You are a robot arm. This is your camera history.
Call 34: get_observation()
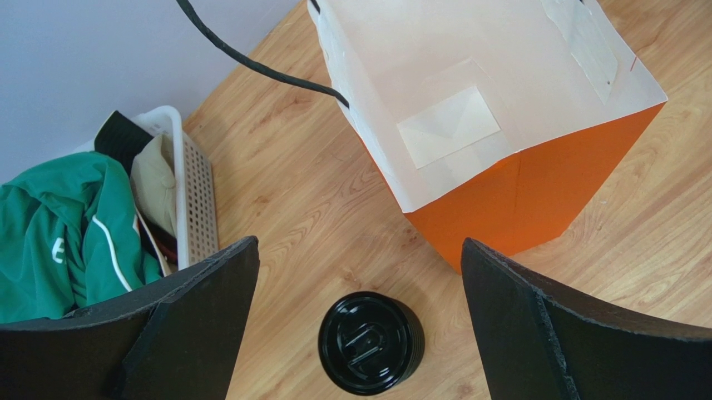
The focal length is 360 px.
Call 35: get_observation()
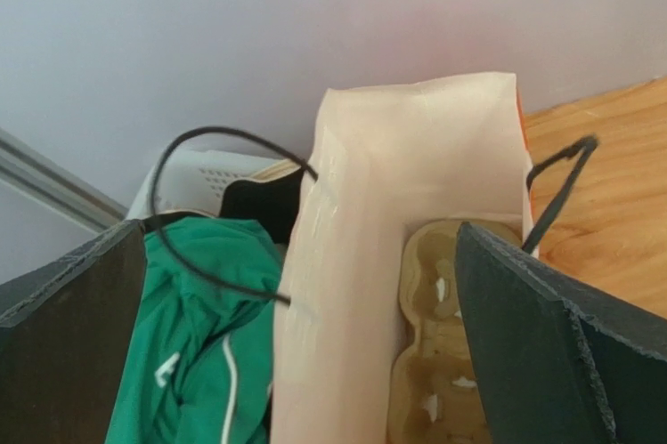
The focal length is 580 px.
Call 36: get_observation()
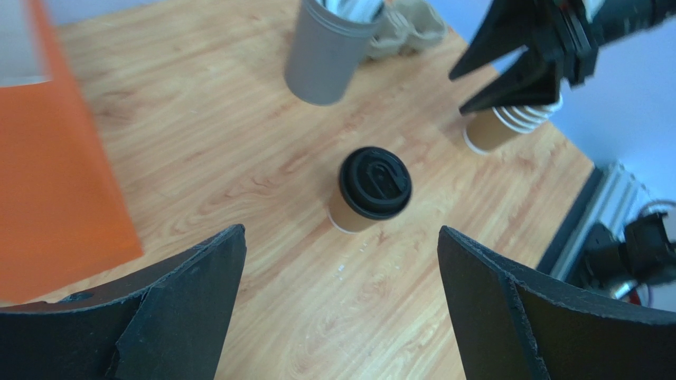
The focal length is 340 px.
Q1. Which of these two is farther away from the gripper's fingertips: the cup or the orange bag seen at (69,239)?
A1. cup

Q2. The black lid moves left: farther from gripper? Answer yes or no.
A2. No.

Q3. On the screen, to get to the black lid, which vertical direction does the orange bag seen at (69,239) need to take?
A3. up

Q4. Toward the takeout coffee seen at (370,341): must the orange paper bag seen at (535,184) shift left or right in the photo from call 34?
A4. left

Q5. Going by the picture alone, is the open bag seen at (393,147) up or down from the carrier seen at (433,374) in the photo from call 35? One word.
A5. up

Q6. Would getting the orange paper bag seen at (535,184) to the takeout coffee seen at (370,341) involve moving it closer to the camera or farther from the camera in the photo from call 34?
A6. farther

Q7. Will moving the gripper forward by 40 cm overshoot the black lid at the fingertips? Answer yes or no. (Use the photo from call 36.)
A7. Yes.

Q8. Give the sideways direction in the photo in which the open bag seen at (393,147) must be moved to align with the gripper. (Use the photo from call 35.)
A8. left

